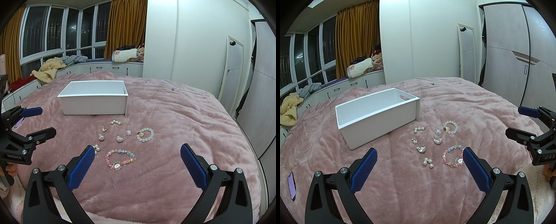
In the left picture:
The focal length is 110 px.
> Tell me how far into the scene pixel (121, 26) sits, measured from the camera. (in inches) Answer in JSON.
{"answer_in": 65}
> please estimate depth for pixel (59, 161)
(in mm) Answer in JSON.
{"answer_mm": 230}
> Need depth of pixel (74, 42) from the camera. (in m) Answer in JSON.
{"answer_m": 2.00}
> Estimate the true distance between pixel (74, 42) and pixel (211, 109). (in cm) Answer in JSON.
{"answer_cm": 324}
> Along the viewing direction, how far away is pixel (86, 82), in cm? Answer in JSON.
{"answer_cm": 48}
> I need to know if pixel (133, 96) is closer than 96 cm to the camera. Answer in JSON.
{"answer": true}
